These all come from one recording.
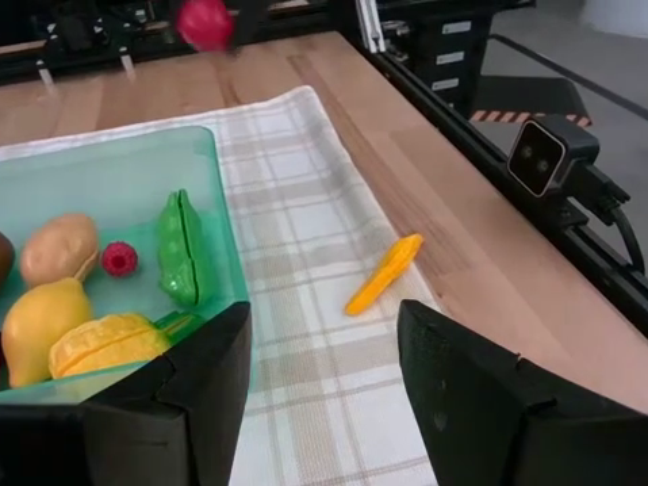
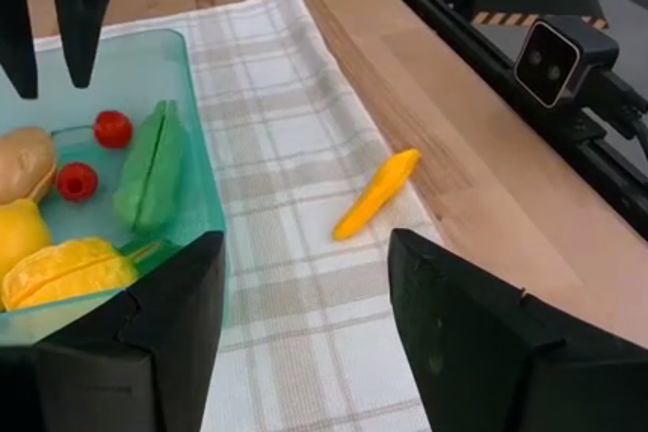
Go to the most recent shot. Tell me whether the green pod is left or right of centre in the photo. Left.
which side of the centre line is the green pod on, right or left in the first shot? Left.
